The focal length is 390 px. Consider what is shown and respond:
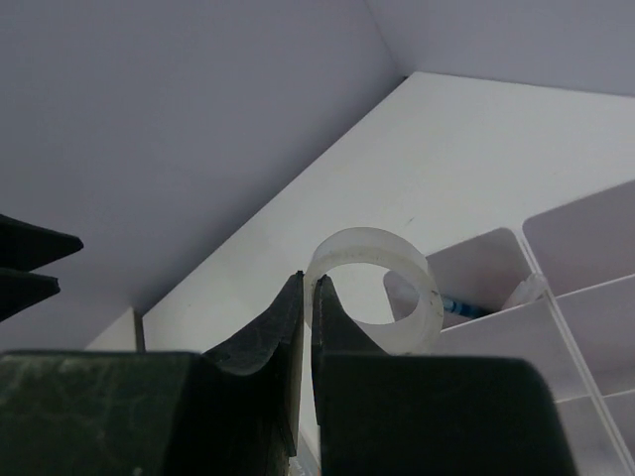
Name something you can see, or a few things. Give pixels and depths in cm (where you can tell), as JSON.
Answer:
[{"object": "tape roll", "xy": [422, 297]}, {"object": "white box", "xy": [585, 238], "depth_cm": 24.3}, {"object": "blue pen", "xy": [461, 306], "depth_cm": 29.6}]

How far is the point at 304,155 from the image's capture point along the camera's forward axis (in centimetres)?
77.6

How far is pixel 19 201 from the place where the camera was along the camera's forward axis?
0.594 meters

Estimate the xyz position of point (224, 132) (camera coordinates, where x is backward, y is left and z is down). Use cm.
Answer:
(-69.1, 18.0, -18.3)

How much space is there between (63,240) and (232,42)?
1.416ft

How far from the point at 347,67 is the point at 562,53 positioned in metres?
0.385

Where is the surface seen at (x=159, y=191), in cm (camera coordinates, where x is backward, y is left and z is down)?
(-68.2, 29.3, -7.6)

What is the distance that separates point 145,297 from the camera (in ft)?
2.451

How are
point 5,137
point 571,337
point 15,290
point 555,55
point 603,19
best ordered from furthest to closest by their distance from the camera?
point 5,137
point 555,55
point 603,19
point 15,290
point 571,337

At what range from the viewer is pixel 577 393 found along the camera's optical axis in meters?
0.212

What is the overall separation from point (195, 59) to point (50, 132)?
247mm

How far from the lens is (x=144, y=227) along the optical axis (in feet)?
2.277

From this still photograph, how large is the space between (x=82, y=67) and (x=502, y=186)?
1.985 ft

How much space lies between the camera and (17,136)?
1.839 ft

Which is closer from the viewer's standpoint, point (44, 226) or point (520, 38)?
point (520, 38)

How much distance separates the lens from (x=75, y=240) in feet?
1.238

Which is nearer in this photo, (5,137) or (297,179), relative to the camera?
(5,137)

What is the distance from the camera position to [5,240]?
1.163 ft
